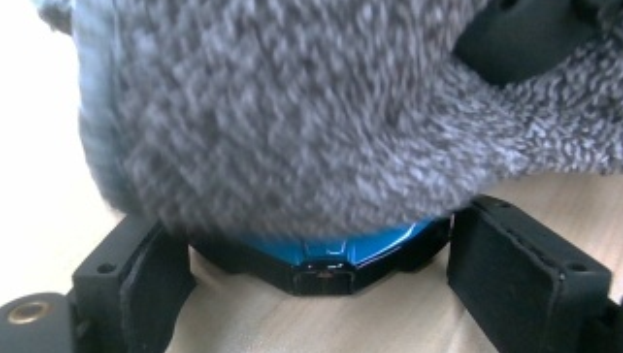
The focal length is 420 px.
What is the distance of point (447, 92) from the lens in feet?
0.256

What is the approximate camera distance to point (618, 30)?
3.09 inches

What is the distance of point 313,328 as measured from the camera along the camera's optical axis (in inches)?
3.91

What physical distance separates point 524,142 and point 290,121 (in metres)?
0.050

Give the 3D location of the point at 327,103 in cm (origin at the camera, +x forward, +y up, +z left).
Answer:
(6.2, 1.0, -0.2)

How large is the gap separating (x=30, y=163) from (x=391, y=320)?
0.110 m

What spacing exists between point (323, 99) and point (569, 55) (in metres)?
0.049

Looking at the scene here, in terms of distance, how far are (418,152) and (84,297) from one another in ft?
0.191

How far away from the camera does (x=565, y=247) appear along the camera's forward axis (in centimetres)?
6.8

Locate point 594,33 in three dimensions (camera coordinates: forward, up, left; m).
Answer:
(0.078, 0.025, -0.049)

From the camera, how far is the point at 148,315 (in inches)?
2.57

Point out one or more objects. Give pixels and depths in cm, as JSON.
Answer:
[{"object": "blue toy car", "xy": [344, 253], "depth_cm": 8.6}]

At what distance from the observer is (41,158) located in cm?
11.8

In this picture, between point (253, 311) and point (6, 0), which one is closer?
point (253, 311)

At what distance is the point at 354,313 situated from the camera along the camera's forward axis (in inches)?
4.02

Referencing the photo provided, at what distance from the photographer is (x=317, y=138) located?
64mm

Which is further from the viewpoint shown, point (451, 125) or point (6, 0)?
point (6, 0)
